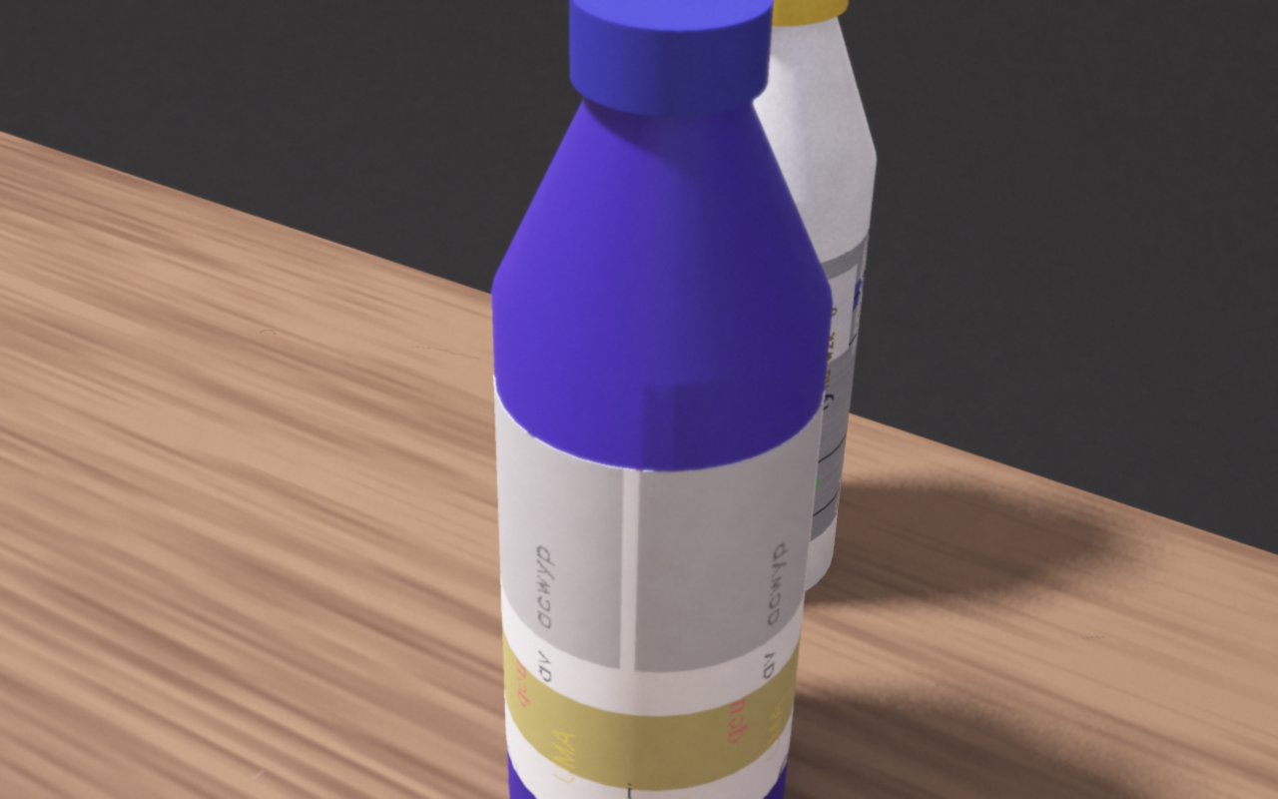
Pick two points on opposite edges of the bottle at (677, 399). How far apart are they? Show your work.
Actual size ≈ 5.4 cm
Endpoints: (494, 399), (823, 399)
Size in the image = 823 - 494 = 329 px
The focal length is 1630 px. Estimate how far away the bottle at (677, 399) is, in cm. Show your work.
Depth = focal length · actual size / size in the image = 1630 · 5.4 / 329 = 26.8 cm
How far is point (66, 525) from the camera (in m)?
0.397
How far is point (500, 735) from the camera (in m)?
0.342
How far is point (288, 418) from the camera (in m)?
0.437
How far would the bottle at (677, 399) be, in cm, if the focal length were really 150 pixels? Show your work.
Depth = focal length · actual size / size in the image = 150 · 5.4 / 329 = 2.5 cm
